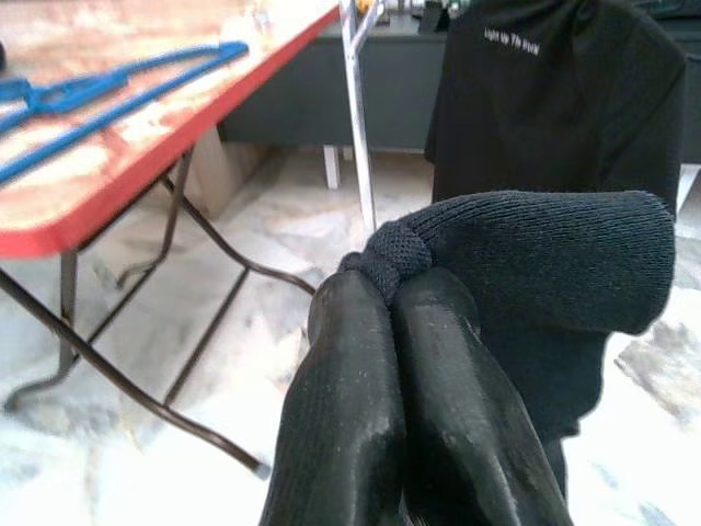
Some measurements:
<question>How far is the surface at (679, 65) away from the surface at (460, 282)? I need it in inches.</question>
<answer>That's roughly 18.7 in.</answer>
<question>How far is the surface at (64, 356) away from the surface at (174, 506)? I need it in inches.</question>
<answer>That's roughly 13.3 in.</answer>
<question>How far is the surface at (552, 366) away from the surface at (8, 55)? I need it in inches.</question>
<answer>That's roughly 24.9 in.</answer>
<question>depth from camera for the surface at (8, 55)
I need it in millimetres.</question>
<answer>It's roughly 490 mm from the lens.</answer>
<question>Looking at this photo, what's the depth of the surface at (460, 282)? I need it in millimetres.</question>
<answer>Roughly 89 mm from the viewpoint.</answer>
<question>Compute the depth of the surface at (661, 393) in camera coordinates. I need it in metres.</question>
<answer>0.922 m.</answer>
